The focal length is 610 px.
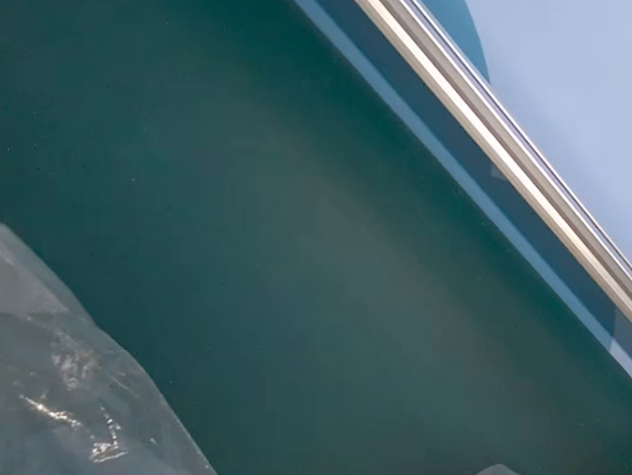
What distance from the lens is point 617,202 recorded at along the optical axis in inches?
21.05

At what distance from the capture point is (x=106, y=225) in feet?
1.121

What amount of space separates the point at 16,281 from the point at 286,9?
1.033ft

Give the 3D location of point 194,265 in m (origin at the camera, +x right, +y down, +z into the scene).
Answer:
(-0.062, 0.018, 0.356)

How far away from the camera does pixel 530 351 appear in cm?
49.6

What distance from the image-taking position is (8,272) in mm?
303

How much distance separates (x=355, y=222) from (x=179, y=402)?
190 millimetres

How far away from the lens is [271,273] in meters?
0.381

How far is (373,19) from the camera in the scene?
1.638 feet

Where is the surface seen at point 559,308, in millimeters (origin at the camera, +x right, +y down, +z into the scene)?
(242, 66, 564)

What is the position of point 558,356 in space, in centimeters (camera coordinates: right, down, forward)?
(22.2, 10.3, 51.8)

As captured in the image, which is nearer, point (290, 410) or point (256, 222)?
point (290, 410)

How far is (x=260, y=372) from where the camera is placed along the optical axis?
341 mm

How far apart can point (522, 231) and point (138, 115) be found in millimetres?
360

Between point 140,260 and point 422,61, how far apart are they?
0.273 metres

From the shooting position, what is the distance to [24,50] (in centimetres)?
37.2

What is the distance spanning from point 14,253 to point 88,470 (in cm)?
9.7

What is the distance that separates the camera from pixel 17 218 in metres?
0.319

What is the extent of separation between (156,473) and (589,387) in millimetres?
406
